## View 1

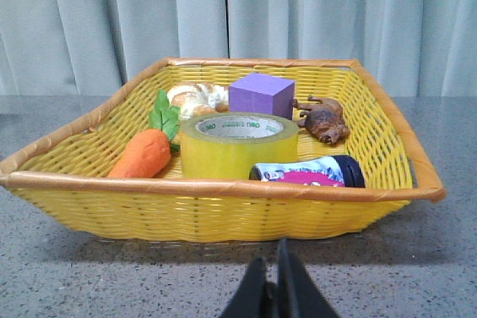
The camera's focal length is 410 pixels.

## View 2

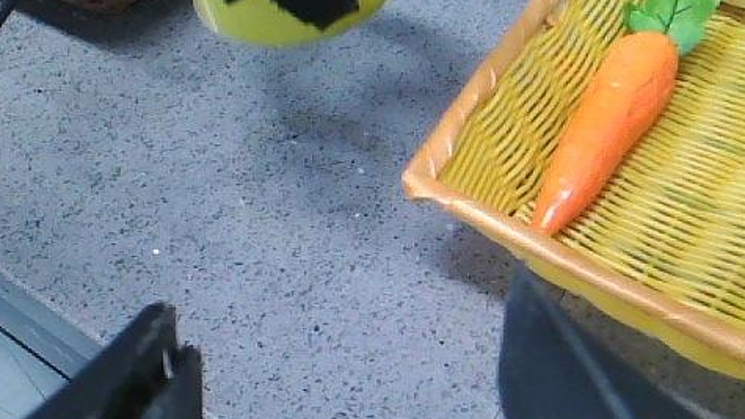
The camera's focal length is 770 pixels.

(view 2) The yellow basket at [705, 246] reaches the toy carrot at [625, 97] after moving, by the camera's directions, 0.03 meters to the left, 0.07 meters up and 0.02 meters forward.
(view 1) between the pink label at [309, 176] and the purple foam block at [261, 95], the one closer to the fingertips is the pink label.
